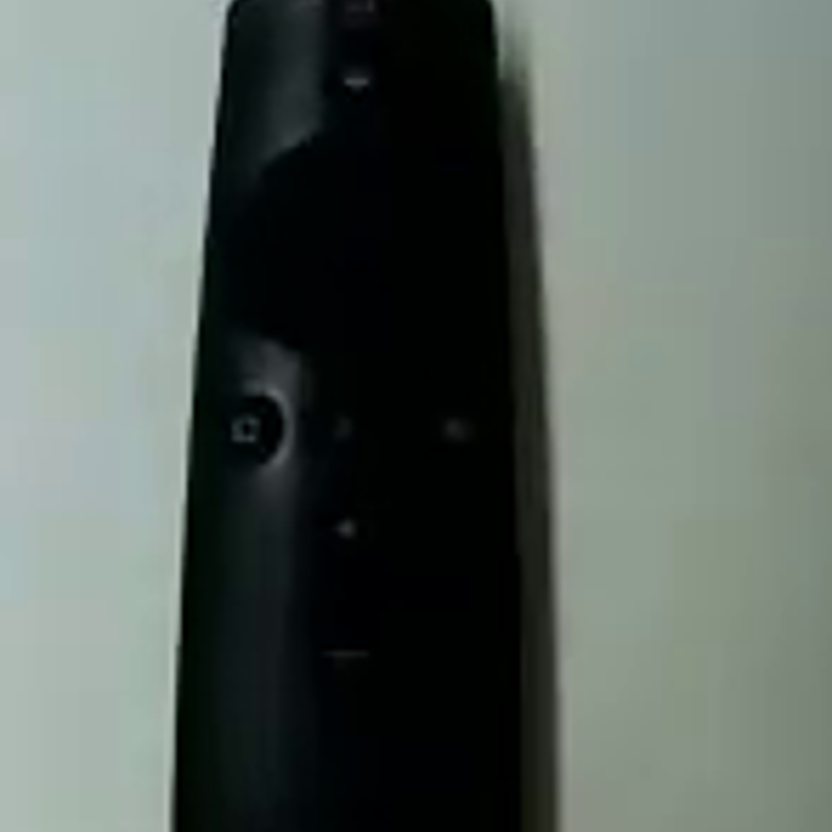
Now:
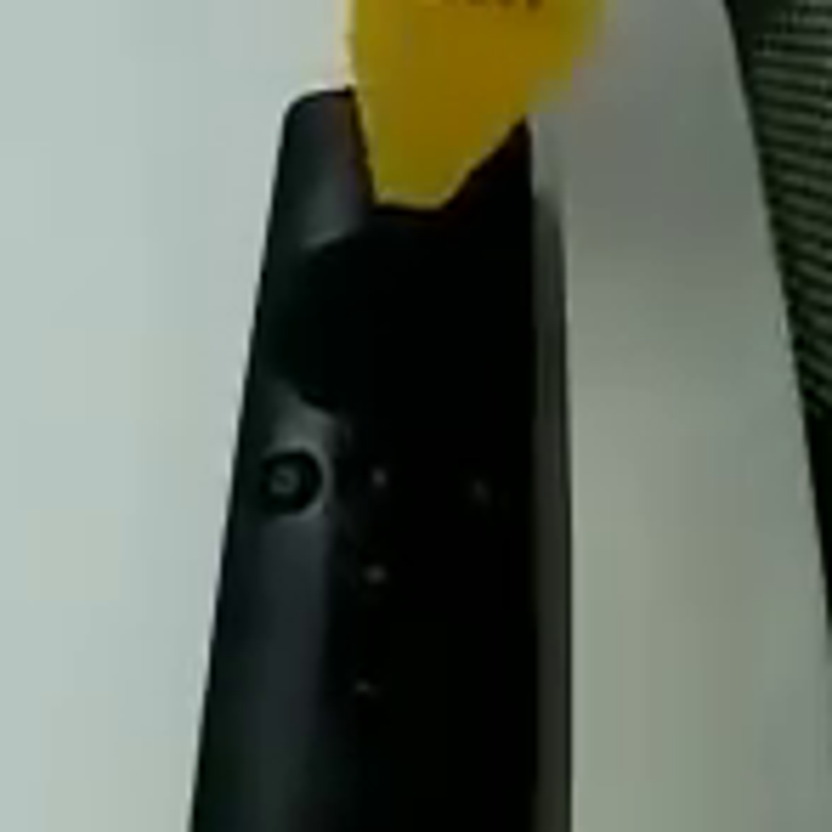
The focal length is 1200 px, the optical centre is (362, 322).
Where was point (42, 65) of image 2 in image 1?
out of view
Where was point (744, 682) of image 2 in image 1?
[810, 584]
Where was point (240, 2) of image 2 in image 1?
out of view
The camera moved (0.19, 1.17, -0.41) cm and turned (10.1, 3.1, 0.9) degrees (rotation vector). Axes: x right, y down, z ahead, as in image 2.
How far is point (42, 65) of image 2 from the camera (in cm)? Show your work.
Match in image 1: out of view, so can't triangulate
Estimated depth ≈ 20.6 cm
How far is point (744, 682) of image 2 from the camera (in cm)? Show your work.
Match in image 1: (810, 584)
Lens distortion: too large to triangulate
Estimated depth ≈ 14.1 cm
